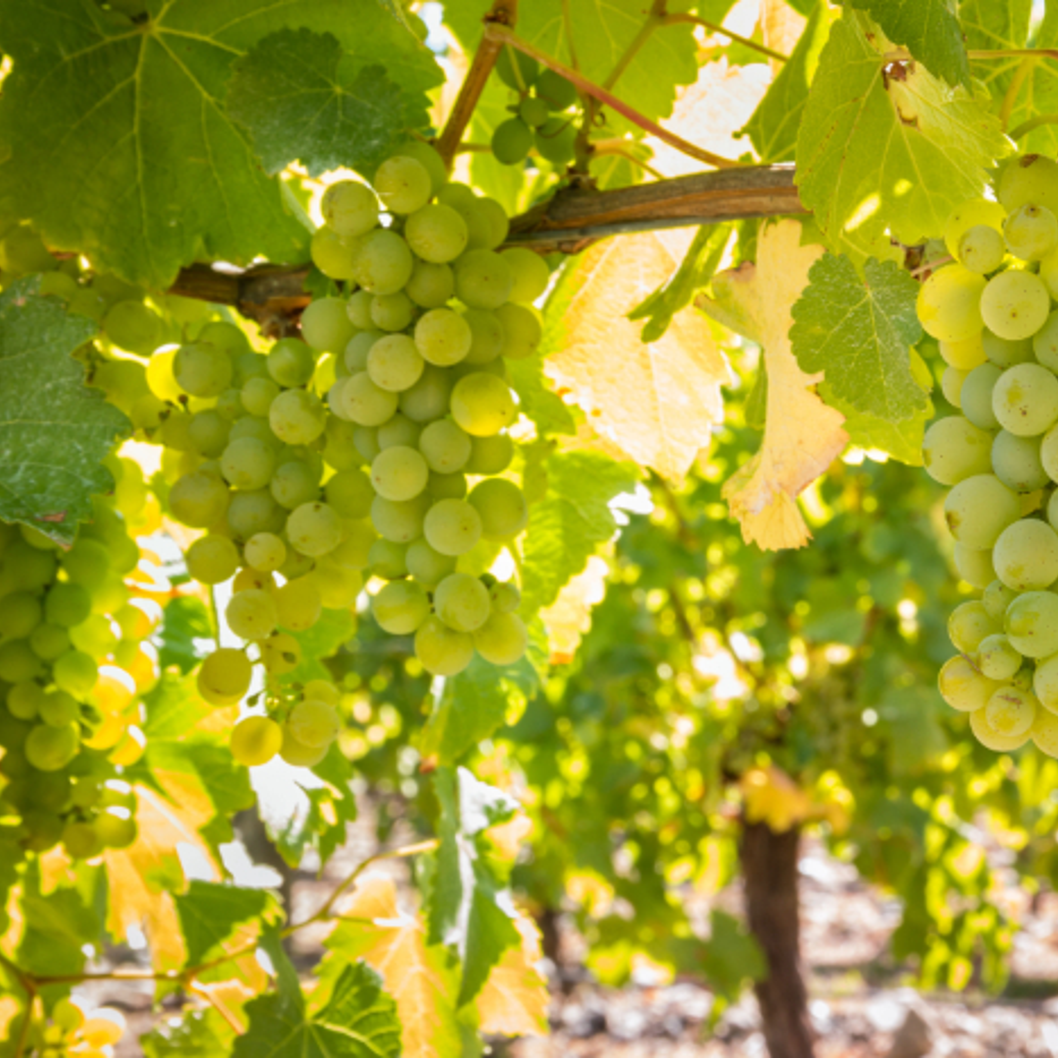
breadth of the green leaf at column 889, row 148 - 5 centimeters
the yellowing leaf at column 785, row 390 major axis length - 8 centimeters
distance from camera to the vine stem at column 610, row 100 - 39 centimeters
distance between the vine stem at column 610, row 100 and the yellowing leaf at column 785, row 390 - 8 centimeters
